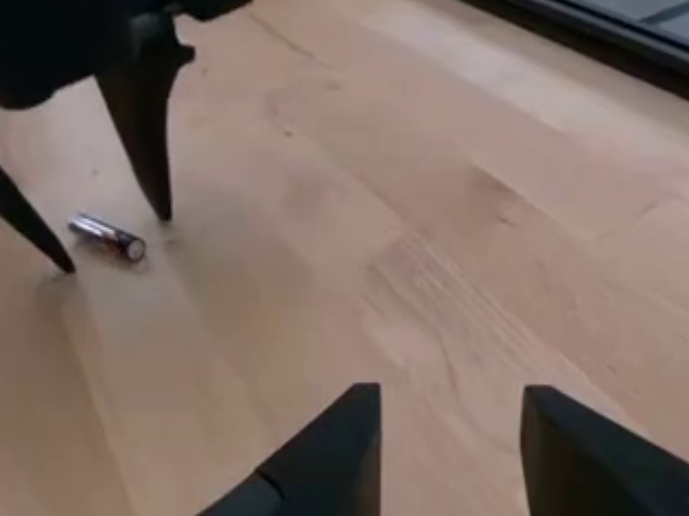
<question>Give me the depth of the spot at pixel <68, 462>.
A: 22.9 centimetres B: 106.0 centimetres C: 49.3 centimetres D: 10.7 centimetres</question>
<answer>A</answer>
<question>What's the range from the camera to the spot at pixel <51, 506>?
A: 34.8 centimetres B: 55.8 centimetres C: 21.8 centimetres</question>
<answer>C</answer>
<question>From this vantage point, how far off is the spot at pixel <149, 364>?
A: 53.5 centimetres B: 25.9 centimetres C: 37.2 centimetres D: 18.0 centimetres</question>
<answer>B</answer>
<question>For this image, determine the depth of the spot at pixel <491, 191>.
A: 30.6 centimetres B: 17.6 centimetres C: 92.6 centimetres D: 53.3 centimetres</question>
<answer>A</answer>
